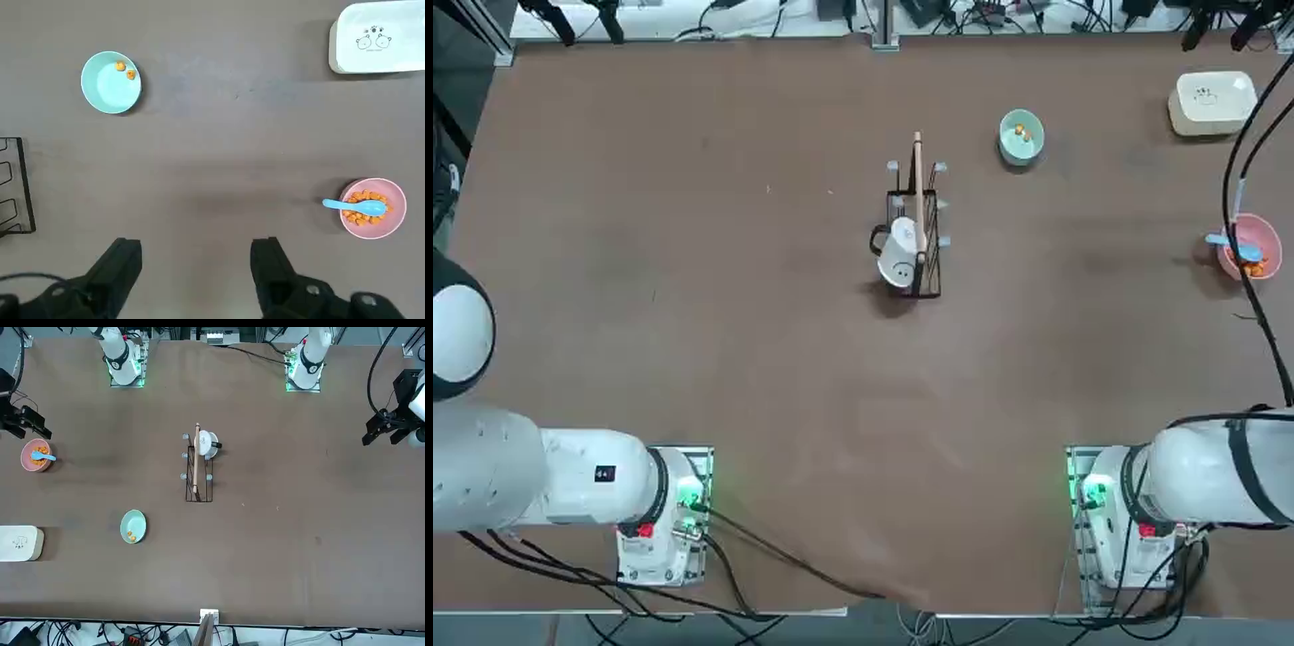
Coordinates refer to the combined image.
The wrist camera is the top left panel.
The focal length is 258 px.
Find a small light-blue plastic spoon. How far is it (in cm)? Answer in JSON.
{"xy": [351, 206], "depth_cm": 53.0}
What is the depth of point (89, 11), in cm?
52.2
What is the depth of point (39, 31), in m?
0.531
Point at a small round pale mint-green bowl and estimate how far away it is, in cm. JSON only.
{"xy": [107, 86], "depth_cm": 54.5}
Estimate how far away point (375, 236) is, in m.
0.543
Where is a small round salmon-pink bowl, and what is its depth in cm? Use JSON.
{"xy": [392, 216], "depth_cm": 55.1}
